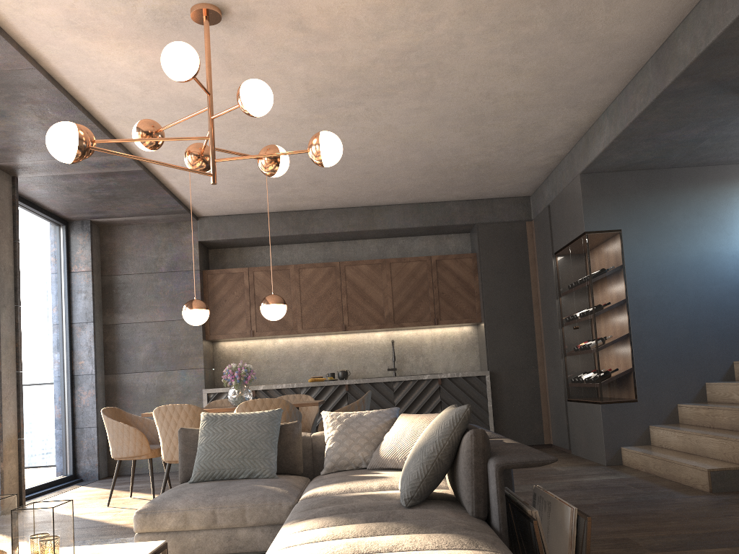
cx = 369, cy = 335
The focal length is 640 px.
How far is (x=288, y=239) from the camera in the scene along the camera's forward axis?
796 cm

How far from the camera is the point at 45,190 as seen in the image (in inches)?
248

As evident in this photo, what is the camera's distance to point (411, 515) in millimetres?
2456

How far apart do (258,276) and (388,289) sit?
5.28ft

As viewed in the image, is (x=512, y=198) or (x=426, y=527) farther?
(x=512, y=198)

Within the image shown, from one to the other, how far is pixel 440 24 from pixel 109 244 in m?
5.33

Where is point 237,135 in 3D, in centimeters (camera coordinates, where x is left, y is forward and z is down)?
(112, 540, -169)

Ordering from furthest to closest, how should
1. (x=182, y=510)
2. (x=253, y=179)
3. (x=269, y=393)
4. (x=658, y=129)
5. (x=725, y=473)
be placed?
(x=269, y=393)
(x=253, y=179)
(x=658, y=129)
(x=725, y=473)
(x=182, y=510)

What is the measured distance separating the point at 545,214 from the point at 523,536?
5218mm

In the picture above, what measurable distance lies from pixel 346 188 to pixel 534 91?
2.63 meters

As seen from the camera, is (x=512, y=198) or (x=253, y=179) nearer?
(x=253, y=179)

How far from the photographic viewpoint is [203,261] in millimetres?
7933

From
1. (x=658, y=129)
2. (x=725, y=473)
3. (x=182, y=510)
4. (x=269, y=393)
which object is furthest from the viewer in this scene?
(x=269, y=393)

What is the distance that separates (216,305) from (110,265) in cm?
136

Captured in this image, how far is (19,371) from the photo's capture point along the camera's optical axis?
5.73 meters

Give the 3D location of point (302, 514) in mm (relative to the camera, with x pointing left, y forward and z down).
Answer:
(288, 2722, 766)

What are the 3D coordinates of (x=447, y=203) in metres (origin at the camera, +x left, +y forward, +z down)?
(-0.96, 7.79, -1.62)

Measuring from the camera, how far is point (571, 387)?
674cm

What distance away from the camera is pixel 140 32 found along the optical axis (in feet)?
12.4

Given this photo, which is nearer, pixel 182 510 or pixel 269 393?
pixel 182 510

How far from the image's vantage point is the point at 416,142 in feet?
19.1

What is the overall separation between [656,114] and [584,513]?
3.54m

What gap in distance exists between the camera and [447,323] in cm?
782
